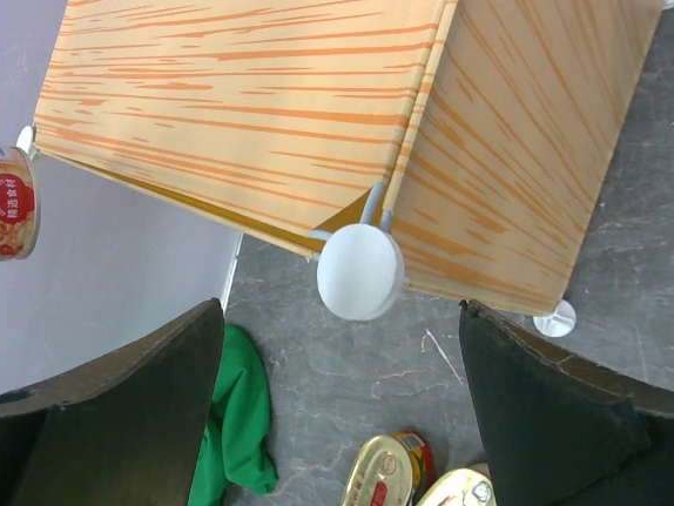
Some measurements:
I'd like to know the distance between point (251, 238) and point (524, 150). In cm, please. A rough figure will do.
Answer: About 51 centimetres.
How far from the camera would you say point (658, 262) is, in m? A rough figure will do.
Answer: About 0.37 metres.
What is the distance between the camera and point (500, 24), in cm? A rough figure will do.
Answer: About 20 centimetres.
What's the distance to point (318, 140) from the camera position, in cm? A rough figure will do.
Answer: About 20 centimetres.
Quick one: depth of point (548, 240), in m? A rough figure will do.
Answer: About 0.33 metres.
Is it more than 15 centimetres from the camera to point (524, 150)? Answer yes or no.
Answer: Yes.
